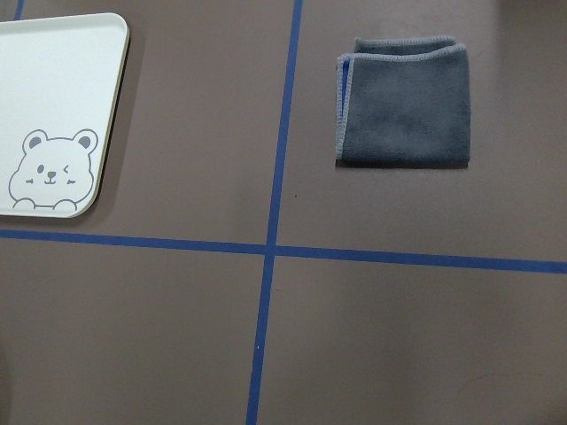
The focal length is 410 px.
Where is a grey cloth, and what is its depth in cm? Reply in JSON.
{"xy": [402, 88], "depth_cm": 41.1}
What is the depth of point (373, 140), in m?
0.402
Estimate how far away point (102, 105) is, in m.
0.494
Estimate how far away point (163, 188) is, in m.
0.450
